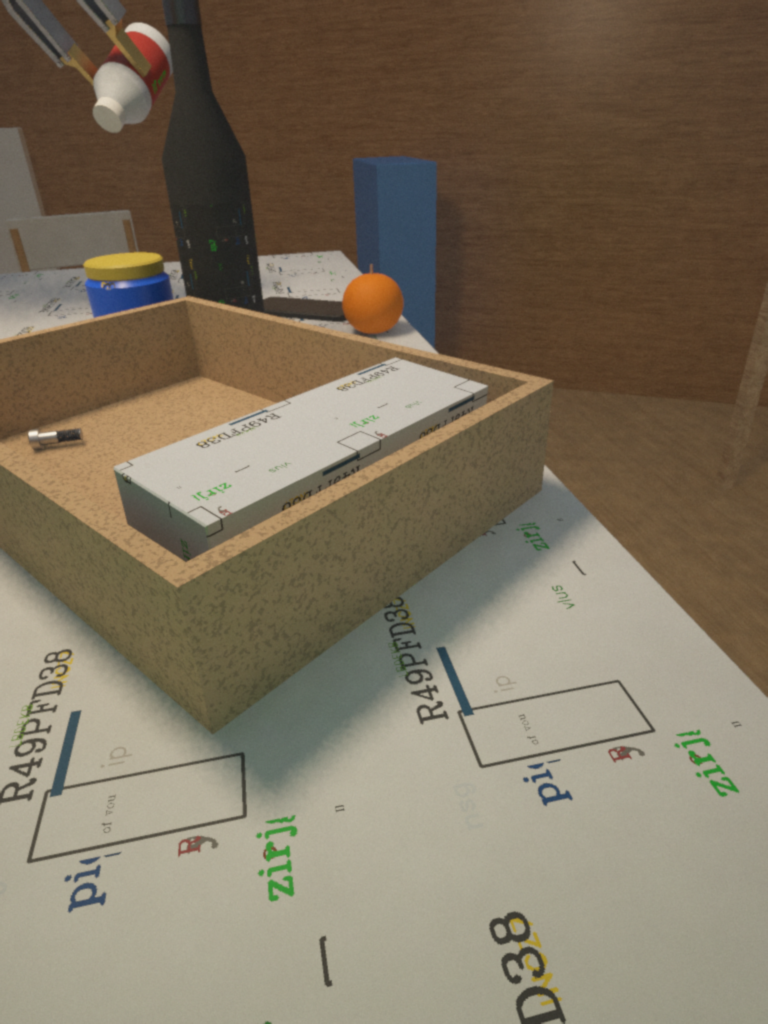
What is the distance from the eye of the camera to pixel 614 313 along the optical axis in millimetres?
2834

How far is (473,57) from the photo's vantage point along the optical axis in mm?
2546

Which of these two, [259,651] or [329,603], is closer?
[259,651]

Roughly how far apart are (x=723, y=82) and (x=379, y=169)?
129.8 centimetres

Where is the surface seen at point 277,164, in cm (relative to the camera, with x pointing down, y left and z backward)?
(-159.8, 49.0, -300.3)

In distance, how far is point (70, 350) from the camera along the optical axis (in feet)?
1.756

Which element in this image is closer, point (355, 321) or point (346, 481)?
point (346, 481)

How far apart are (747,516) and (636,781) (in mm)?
2115

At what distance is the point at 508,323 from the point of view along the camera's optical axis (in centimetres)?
300.9

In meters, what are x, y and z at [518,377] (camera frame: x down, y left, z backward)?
(-0.082, -0.082, -0.396)

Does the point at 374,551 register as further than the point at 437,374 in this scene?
No

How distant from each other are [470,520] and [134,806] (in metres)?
0.217

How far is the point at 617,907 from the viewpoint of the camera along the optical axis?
0.203 meters

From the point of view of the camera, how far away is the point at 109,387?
1.872 ft

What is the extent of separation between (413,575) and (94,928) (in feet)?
0.654

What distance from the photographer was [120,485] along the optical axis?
302 millimetres

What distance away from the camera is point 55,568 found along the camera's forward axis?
1.061 ft
